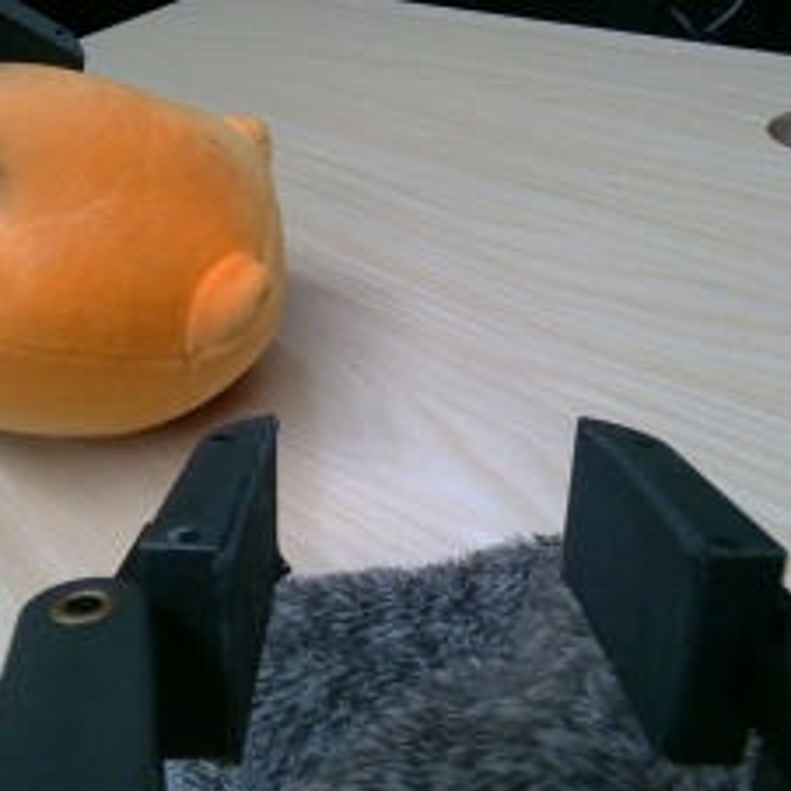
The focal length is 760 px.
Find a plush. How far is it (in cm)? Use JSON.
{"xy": [68, 306], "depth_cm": 20.4}
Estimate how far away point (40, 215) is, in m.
0.204
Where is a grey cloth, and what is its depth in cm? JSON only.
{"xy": [446, 726], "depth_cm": 12.4}
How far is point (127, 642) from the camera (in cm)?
6.1
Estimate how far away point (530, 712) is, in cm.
11.6
